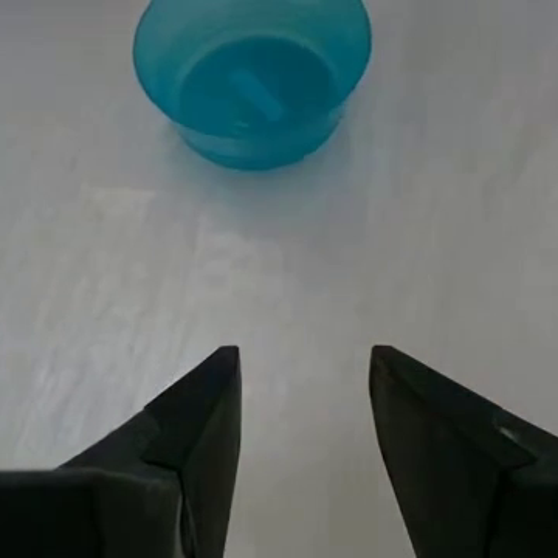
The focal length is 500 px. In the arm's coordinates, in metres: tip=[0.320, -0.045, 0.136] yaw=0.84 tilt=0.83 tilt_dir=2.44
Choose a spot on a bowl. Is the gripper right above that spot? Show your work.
Bowl: at (251, 78)
Where the gripper would land: (290, 460)
Offset right in the image ≈ -0.018 m
Offset up in the image ≈ 0.215 m
Image right, in the arm's axes = (cos(yaw), sin(yaw)) = (cos(0.84), sin(0.84)) = (0.667, 0.745)
Image up, in the arm's axes = (-sin(yaw), cos(yaw)) = (-0.745, 0.667)
Move = offset right * image right + offset up * image up = -0.018 * (0.667, 0.745) + 0.215 * (-0.745, 0.667) = (-0.172, 0.130) m
Target = tip + move = (0.320, -0.045) + (-0.172, 0.130) = (0.148, 0.085) m
Length of the move = sqrt((-0.172)^2 + 0.130^2) = 0.216 m
Lined up (within 0.02 m)? 0.216 >= 0.02, so no
